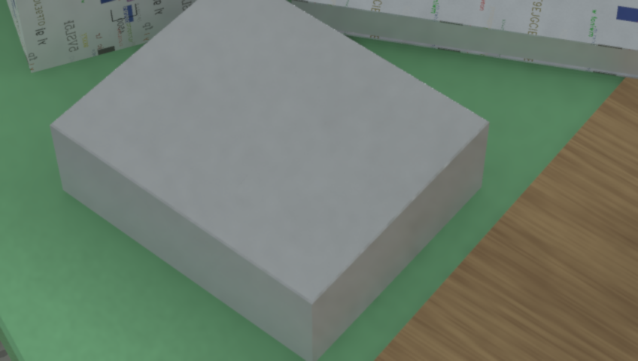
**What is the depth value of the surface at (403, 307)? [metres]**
About 0.729 meters

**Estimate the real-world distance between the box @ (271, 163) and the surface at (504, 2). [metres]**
About 0.165 meters

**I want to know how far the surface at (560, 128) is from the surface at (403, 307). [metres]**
About 0.128 meters

